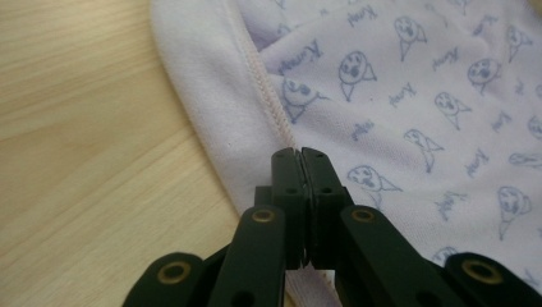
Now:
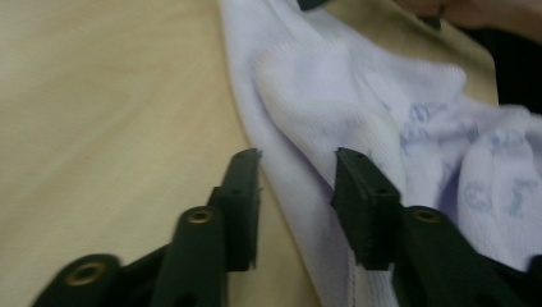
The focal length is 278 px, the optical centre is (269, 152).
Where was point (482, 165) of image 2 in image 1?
out of view
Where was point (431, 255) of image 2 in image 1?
on the gripper
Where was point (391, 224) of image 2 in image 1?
on the gripper
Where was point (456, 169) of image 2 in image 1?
out of view
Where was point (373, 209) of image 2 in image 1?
on the gripper
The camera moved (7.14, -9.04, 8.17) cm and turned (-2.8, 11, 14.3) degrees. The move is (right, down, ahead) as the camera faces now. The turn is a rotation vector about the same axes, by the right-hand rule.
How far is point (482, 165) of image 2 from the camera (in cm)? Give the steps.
Match in image 1: out of view, so can't triangulate
Estimated depth ≈ 16.2 cm
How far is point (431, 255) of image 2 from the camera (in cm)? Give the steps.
Match in image 1: it moves with the camera, so can't triangulate
Estimated depth ≈ 5.7 cm
